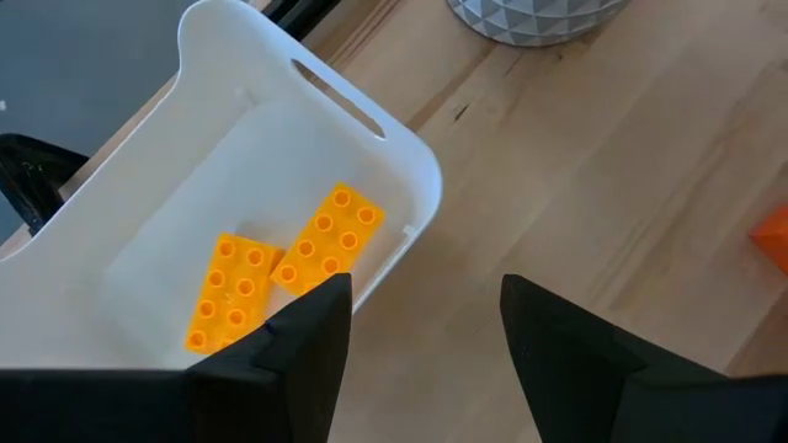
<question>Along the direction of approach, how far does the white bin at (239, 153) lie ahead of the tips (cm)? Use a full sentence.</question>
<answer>Depth-wise, along the approach, the white bin at (239, 153) lies in front of the fingers by 14.3 cm.</answer>
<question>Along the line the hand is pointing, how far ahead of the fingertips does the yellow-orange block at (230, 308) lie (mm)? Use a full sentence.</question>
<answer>The gripper's remaining advance to be level with the yellow-orange block at (230, 308) is 84 mm.</answer>
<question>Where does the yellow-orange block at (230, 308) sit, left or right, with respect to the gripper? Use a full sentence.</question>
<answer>To reach the yellow-orange block at (230, 308), the hand has to go left.</answer>
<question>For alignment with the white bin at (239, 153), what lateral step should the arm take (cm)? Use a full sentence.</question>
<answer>Centering the tool tip on the white bin at (239, 153) calls for a sideways translation of 10.5 cm to the left.</answer>
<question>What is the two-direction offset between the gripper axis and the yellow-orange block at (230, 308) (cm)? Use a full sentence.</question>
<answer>Move the gripper 9.7 cm to the left and 5.6 cm down.</answer>
